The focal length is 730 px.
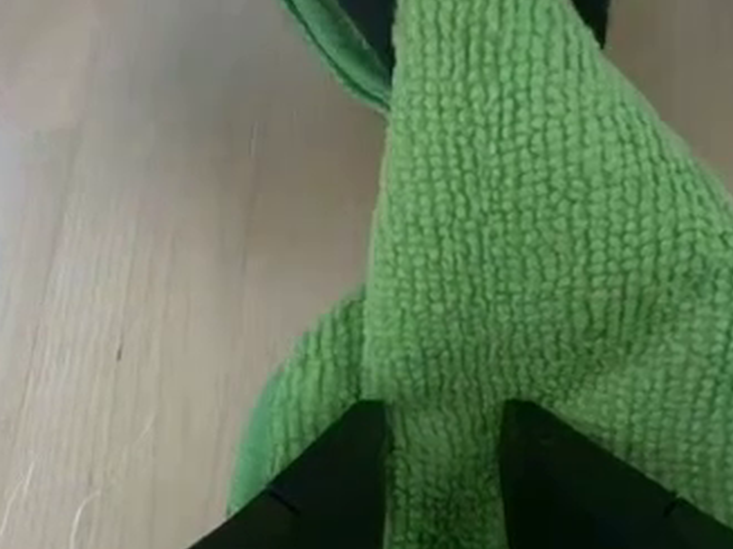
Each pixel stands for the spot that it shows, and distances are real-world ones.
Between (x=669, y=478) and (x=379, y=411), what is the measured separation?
41mm

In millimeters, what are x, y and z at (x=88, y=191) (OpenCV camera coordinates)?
(-60, -18, 159)

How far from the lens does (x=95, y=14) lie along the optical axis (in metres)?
0.17

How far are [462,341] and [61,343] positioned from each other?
0.290 ft

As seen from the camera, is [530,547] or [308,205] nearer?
[530,547]

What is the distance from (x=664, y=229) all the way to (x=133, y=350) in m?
0.10

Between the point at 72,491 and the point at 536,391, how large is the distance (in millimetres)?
91

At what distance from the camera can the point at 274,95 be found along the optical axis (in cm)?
15.2

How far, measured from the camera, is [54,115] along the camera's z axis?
16.9 cm

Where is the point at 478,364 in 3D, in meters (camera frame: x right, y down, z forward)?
(0.016, 0.013, 0.106)

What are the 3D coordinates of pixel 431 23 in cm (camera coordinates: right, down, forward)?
(1.0, -3.7, 10.9)

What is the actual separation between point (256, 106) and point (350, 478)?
96mm

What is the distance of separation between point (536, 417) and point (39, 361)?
105mm

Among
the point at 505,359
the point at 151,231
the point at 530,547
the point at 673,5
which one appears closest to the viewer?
the point at 530,547

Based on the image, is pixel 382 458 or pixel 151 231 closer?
pixel 382 458

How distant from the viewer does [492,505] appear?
0.10 metres

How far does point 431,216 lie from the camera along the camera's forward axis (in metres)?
0.11

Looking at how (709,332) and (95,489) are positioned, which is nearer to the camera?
(709,332)

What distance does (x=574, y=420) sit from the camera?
104mm

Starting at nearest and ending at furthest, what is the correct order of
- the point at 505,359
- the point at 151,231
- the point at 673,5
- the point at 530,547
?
1. the point at 530,547
2. the point at 505,359
3. the point at 673,5
4. the point at 151,231

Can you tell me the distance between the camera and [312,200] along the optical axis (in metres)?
0.14

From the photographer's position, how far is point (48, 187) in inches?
6.43

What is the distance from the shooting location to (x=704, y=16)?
0.13 meters
